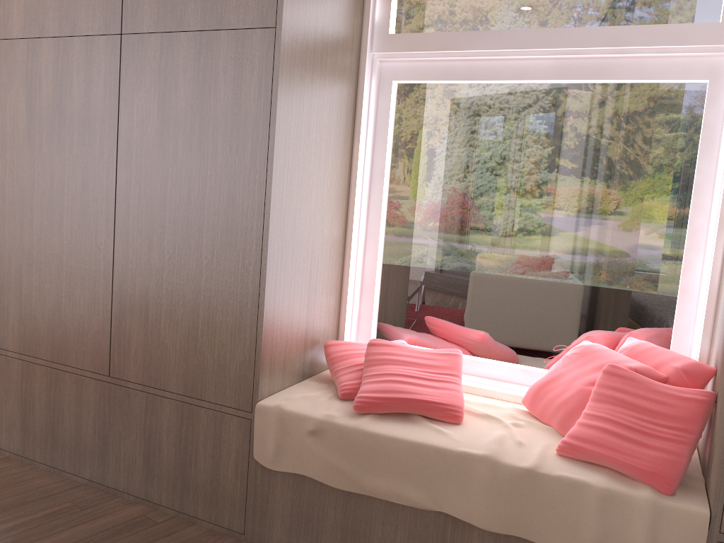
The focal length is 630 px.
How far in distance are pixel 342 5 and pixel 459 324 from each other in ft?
4.43

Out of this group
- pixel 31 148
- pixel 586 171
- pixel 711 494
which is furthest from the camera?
pixel 31 148

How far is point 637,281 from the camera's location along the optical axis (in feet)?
7.63

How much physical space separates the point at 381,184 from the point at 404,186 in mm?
99

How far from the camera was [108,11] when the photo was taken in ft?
7.74

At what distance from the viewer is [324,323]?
2.60 meters

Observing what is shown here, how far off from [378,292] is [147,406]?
1058mm

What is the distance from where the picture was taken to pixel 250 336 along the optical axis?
2.19 metres

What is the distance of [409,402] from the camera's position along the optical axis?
83.3 inches

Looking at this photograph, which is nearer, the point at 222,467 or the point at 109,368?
the point at 222,467

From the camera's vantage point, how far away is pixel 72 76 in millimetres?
2458

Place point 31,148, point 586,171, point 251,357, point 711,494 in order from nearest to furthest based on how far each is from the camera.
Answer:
point 711,494 < point 251,357 < point 586,171 < point 31,148

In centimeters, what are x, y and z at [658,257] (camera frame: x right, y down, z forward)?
(108, -5, 229)

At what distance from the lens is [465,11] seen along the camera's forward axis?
8.06ft

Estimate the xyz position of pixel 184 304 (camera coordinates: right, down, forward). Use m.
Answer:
(-0.65, 0.12, 2.31)

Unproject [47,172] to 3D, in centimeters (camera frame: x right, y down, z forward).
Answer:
(-128, -40, 256)

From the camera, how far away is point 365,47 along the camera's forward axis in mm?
2579

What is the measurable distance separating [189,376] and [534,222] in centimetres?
145

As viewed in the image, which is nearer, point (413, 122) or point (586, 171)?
point (586, 171)

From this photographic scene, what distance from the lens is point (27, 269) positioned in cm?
265

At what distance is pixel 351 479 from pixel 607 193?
1.39m

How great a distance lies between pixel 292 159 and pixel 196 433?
3.50ft

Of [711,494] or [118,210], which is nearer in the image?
[711,494]
